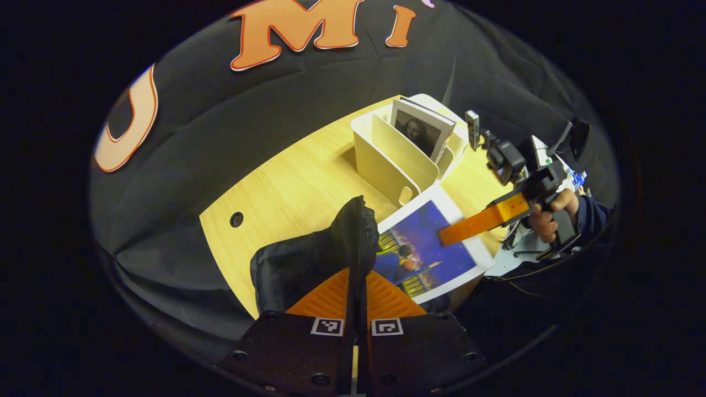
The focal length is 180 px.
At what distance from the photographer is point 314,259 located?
0.357 metres

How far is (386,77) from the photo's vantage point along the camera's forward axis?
21.66 inches

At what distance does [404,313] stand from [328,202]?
0.441 m

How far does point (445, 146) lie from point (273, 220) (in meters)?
0.525

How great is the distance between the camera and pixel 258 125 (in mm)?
422

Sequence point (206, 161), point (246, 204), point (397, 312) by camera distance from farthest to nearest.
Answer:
1. point (246, 204)
2. point (206, 161)
3. point (397, 312)

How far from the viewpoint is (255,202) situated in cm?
51.5

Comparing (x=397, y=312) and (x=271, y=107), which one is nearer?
(x=397, y=312)

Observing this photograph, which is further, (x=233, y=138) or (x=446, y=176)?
(x=446, y=176)

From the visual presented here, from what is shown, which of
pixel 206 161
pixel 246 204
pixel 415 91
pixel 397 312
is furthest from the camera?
pixel 415 91

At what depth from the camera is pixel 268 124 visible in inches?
17.63

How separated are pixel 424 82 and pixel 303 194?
2.920 ft

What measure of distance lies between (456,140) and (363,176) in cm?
33.0

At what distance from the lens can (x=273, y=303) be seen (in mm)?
299

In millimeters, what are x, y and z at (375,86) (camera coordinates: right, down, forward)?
(103, -554, 589)

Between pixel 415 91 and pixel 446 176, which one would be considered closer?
pixel 446 176

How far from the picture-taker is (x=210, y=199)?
19.34 inches

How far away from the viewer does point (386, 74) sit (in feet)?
1.751

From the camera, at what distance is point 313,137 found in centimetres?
64.7

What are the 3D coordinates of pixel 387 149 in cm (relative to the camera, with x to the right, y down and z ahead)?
(10.4, -17.2, 47.5)

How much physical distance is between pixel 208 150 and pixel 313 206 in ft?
1.187

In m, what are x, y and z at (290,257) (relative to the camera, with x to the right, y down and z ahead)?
(-0.134, 0.139, 0.361)

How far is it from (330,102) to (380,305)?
0.668m
